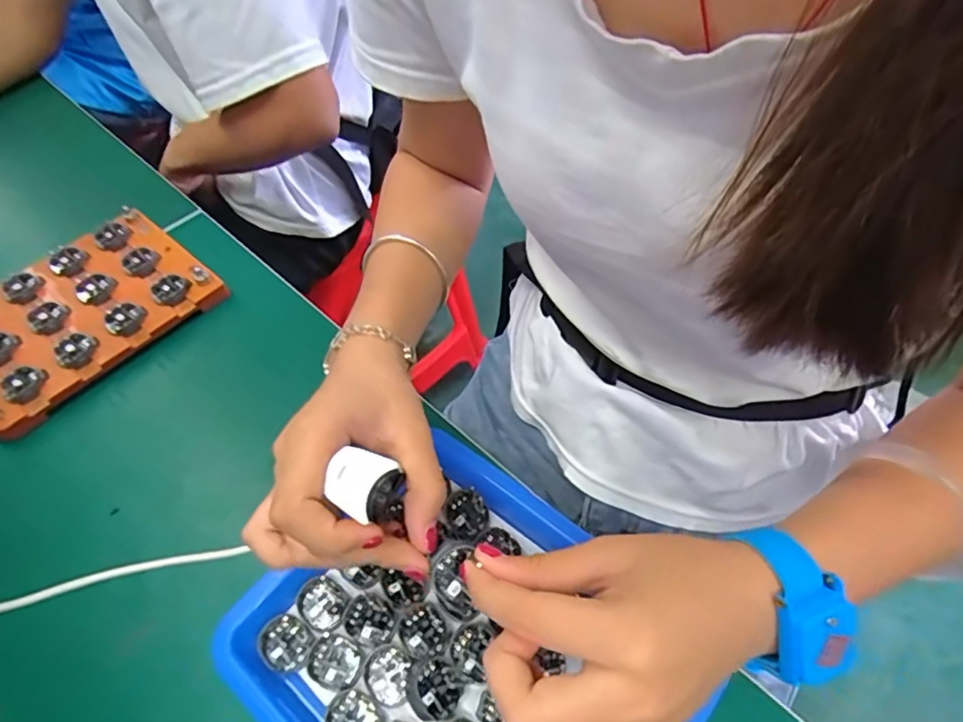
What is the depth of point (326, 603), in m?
0.322
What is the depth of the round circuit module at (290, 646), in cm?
31.2
